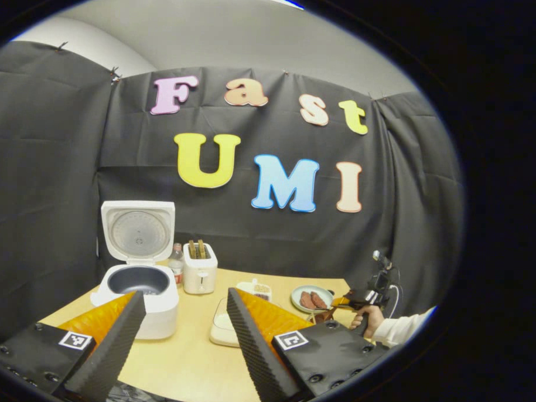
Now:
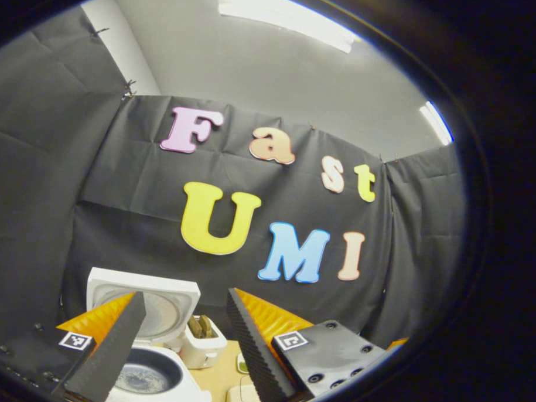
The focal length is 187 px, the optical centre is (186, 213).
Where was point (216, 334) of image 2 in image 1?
[209, 256]
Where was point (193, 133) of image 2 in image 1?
[174, 97]
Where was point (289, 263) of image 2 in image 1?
[280, 192]
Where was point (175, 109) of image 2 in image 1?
[156, 82]
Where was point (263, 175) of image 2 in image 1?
[241, 118]
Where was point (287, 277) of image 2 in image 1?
[281, 205]
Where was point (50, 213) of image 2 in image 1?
[78, 182]
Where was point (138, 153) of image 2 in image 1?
[135, 122]
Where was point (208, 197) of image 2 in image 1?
[195, 142]
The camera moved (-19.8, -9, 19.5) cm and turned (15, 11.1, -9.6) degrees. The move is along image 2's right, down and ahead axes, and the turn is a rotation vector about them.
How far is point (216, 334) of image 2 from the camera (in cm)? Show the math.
Same point in image 1: (209, 256)
Lens distortion: too large to triangulate
Depth: about 53.3 cm
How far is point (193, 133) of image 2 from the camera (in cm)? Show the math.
Same point in image 1: (174, 97)
Lens distortion: too large to triangulate
Depth: about 98.0 cm
